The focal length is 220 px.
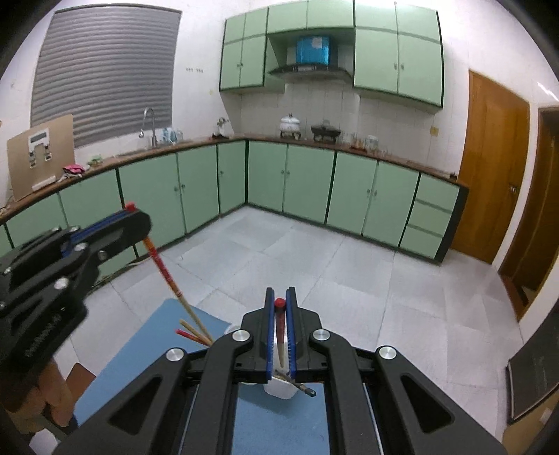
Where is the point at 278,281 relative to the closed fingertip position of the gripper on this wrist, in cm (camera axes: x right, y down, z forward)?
(-0.5, 24.8, 125.4)

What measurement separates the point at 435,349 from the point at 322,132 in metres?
1.990

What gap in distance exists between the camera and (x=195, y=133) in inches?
79.93

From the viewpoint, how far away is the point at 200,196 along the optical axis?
1.768 metres

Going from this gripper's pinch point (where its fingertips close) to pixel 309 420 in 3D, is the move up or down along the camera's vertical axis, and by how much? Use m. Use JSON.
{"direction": "down", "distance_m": 0.304}

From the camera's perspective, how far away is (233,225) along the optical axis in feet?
6.640

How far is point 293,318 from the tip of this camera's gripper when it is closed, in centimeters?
3.5

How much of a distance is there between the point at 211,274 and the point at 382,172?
5.013 ft

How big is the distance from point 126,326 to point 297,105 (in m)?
2.602

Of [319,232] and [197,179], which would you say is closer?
[197,179]

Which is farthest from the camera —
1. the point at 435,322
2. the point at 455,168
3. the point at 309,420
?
the point at 455,168

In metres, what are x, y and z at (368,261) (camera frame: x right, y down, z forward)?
(0.722, 0.189, 1.628)

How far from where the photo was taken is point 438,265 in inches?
63.56

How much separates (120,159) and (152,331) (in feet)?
4.245

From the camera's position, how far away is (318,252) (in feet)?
5.616

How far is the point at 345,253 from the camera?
5.617 feet

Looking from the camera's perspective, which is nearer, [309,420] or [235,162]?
[309,420]

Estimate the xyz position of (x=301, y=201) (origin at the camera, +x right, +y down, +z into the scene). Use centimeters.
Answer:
(21.1, -36.0, 206.2)

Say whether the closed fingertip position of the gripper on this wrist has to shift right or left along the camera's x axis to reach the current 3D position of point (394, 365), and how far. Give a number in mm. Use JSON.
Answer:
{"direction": "right", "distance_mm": 38}

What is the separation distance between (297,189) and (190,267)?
121.3 cm

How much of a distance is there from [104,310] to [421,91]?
2.776 m

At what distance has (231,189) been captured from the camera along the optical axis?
2.114 m

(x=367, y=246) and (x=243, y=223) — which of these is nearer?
(x=367, y=246)

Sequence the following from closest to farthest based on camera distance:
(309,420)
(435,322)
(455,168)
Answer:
(309,420), (435,322), (455,168)

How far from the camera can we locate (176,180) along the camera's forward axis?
1481 mm

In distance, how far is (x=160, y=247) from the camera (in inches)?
63.40

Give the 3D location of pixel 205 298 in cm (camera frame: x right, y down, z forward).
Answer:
(-44.7, 35.9, 120.2)
